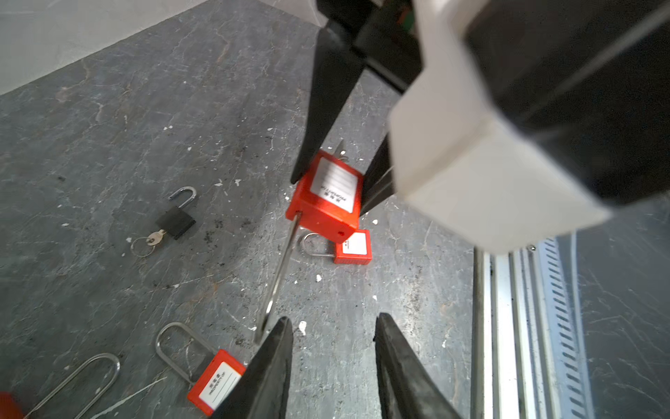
Which side should I shove the small black padlock located at (175, 221) from, right or left, so it slides out of the frame across the more distant side edge?
a) left
b) right
a
A horizontal scan of the image sees the small black padlock located at (175, 221) before the red padlock located at (326, 197). At which edge, right or left, does the scan finish?
a) left
b) right
b
Does the small black padlock located at (175, 221) fall short of being as far from the camera as the red padlock located at (326, 197)?
a) yes
b) no
b
If you moved straight from the lens to each object at the same pace, which trip, to the small black padlock located at (175, 221) or the red padlock located at (326, 197), would be slower?
a) the small black padlock
b) the red padlock
a
